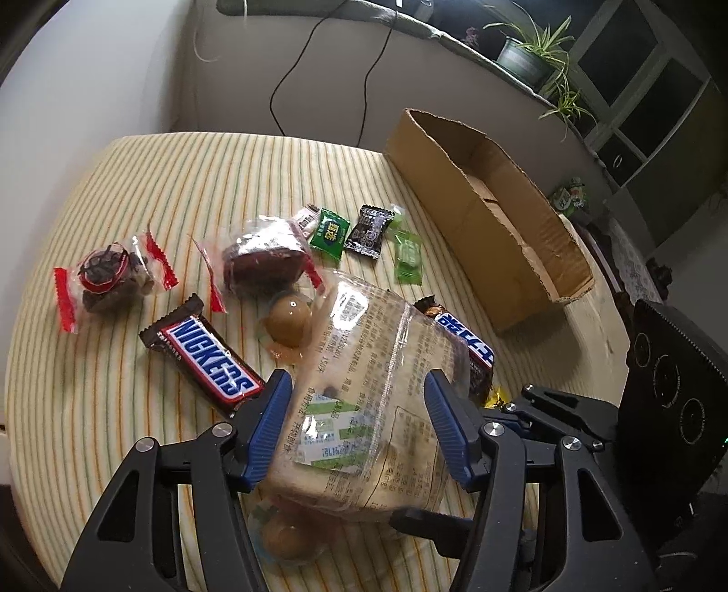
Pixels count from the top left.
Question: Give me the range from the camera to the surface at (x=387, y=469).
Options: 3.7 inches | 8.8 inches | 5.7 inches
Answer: 3.7 inches

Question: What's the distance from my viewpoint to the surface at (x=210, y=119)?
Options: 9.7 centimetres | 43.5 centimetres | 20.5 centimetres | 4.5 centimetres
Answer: 43.5 centimetres

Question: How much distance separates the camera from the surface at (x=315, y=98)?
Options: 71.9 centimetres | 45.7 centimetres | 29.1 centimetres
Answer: 45.7 centimetres

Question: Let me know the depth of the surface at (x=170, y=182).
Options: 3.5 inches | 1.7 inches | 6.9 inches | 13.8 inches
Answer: 6.9 inches

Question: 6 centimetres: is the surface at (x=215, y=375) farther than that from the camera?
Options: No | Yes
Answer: Yes

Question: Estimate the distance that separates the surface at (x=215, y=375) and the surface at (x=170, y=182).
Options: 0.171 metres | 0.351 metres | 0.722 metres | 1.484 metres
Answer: 0.171 metres

